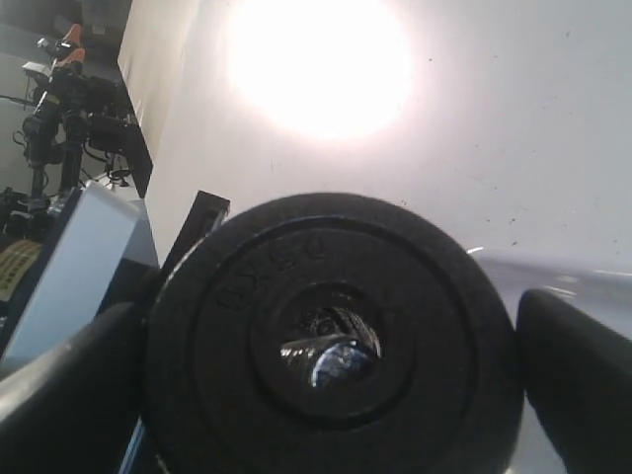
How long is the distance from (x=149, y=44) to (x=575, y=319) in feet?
4.40

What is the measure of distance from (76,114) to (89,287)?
133.2 centimetres

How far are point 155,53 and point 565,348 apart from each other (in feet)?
4.01

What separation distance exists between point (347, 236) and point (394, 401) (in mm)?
35

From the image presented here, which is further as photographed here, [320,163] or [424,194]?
[320,163]

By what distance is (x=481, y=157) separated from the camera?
0.25m

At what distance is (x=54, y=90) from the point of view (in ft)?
4.29

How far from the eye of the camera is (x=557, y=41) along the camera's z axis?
0.23 m

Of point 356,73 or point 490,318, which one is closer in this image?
point 490,318

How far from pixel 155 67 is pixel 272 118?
2.486ft

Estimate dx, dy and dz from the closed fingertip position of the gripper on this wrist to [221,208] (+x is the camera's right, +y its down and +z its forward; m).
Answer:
(-0.054, -0.038, 0.150)

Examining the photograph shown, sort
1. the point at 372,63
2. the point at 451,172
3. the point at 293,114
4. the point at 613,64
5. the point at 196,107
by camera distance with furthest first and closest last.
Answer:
the point at 196,107
the point at 293,114
the point at 372,63
the point at 451,172
the point at 613,64

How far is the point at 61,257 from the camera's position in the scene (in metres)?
0.17

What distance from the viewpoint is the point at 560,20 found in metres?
0.23

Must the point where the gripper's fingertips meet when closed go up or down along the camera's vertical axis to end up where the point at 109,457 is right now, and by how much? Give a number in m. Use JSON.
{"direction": "down", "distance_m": 0.022}

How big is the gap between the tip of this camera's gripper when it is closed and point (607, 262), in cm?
13.1

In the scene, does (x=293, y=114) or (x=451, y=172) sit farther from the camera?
(x=293, y=114)

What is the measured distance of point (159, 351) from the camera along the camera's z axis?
0.10 m

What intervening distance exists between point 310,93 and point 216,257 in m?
0.35

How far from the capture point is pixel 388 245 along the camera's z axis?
107 mm

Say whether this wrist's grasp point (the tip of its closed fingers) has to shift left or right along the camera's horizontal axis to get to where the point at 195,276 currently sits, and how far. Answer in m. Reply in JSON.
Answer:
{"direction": "left", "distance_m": 0.027}

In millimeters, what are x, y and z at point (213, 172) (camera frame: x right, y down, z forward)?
(-131, -57, 626)

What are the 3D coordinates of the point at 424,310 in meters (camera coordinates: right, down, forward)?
(0.023, 0.020, 0.103)

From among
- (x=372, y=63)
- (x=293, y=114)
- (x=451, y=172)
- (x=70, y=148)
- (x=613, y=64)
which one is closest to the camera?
(x=613, y=64)

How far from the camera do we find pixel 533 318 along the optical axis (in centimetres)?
10.8

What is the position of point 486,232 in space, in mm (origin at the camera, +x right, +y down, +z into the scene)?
(84, 8, 240)

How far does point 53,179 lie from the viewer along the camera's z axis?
140.5 cm
